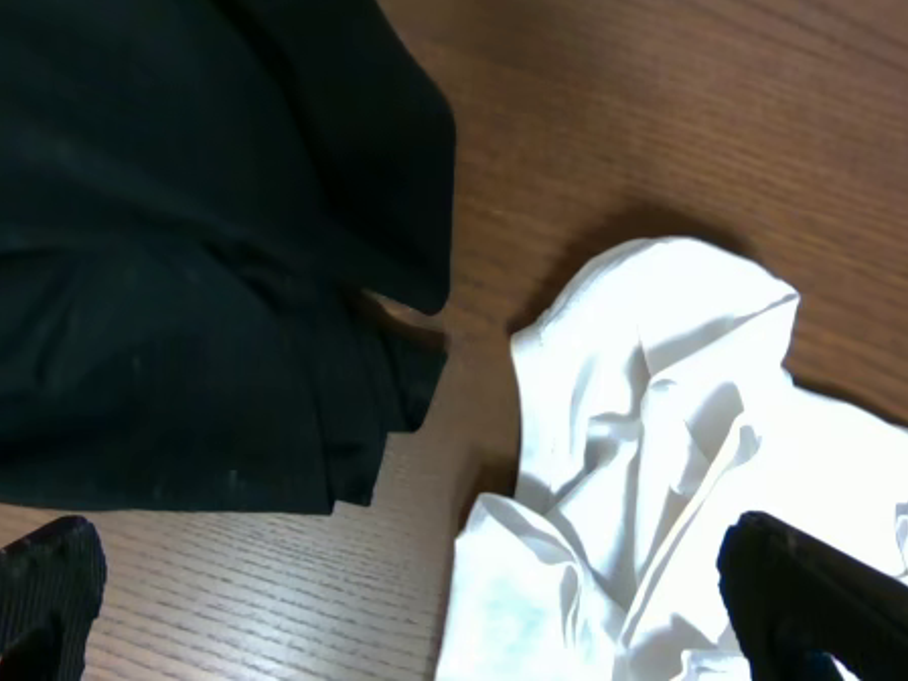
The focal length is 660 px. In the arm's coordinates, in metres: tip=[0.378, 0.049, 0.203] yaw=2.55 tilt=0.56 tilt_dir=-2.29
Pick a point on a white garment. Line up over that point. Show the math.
White garment: pixel (677, 438)
Going straight down, the gripper lands at: (375, 440)
Error right in the picture ≈ 0.135 m
Error up in the picture ≈ 0.002 m
Picture right, in the arm's axes = (cos(yaw), sin(yaw)) = (cos(2.55), sin(2.55)) = (-0.830, 0.558)
Picture up, in the arm's axes = (-sin(yaw), cos(yaw)) = (-0.558, -0.830)
Move = error right · picture right + error up · picture up = 0.135 · (-0.830, 0.558) + 0.002 · (-0.558, -0.830) = (-0.113, 0.074) m
Target = tip + move = (0.378, 0.049) + (-0.113, 0.074) = (0.265, 0.123) m
Length of the move = √((-0.113)² + 0.074²) = 0.135 m
Lined up already (within 0.02 m)? 0.135 ≥ 0.02, so no
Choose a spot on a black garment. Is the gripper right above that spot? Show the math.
Black garment: pixel (110, 146)
Going straight down, the gripper lands at: (375, 440)
Error right in the picture ≈ -0.103 m
Error up in the picture ≈ 0.112 m
Picture right, in the arm's axes = (cos(yaw), sin(yaw)) = (cos(2.55), sin(2.55)) = (-0.830, 0.558)
Picture up, in the arm's axes = (-sin(yaw), cos(yaw)) = (-0.558, -0.830)
Move = error right · picture right + error up · picture up = -0.103 · (-0.830, 0.558) + 0.112 · (-0.558, -0.830) = (0.023, -0.150) m
Target = tip + move = (0.378, 0.049) + (0.023, -0.150) = (0.401, -0.101) m
Length of the move = √(0.023² + (-0.150)²) = 0.152 m
Lined up (within 0.02 m)? 0.152 ≥ 0.02, so no
